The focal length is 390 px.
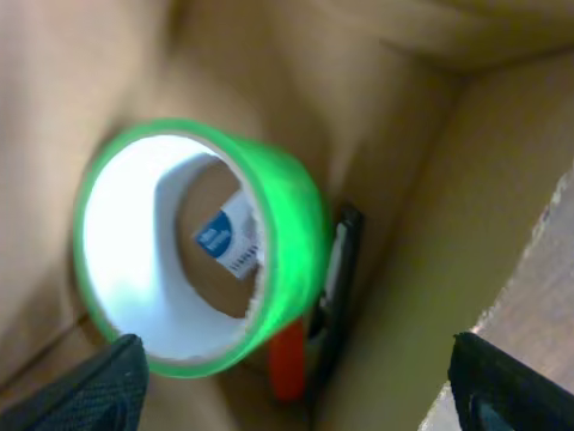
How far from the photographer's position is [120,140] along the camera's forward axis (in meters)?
0.137

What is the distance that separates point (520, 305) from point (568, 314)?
0.087 feet

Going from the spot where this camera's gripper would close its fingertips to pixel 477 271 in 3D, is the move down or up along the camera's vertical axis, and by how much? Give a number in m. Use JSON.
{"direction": "up", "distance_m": 0.019}

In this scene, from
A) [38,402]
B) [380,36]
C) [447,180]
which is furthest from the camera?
[380,36]

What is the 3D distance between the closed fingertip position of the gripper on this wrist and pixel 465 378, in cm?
3.9

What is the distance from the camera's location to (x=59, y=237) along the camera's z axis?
15.4cm

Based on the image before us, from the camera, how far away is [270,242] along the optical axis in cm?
11.3

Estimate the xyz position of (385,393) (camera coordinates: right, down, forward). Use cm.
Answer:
(3.3, 5.9, 12.8)

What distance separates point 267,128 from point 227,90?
0.082 feet

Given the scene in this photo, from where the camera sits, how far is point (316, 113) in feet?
0.594

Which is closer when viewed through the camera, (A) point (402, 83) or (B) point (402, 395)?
(B) point (402, 395)

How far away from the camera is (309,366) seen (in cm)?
18.8

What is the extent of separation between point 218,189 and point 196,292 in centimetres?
5.6

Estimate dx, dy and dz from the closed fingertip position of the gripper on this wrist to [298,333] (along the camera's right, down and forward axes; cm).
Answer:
(0.2, 2.0, 8.4)

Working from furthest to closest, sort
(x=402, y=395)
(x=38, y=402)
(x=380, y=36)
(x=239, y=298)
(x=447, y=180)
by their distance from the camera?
(x=239, y=298), (x=380, y=36), (x=447, y=180), (x=402, y=395), (x=38, y=402)

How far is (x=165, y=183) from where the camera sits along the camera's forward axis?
178 millimetres

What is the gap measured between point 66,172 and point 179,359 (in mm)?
78

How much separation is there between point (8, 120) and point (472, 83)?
16.8 centimetres

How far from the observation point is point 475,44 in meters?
0.137

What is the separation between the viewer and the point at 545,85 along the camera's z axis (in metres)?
0.107

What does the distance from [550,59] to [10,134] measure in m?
0.157

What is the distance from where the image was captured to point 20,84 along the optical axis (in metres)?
0.107

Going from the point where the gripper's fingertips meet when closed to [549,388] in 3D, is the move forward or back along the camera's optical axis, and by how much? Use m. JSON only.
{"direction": "back", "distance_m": 0.031}

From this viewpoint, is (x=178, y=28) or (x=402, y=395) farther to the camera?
(x=178, y=28)

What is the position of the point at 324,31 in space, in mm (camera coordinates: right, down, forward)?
(17, -82, 172)

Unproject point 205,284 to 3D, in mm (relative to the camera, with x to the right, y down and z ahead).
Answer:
(-43, 36, 207)
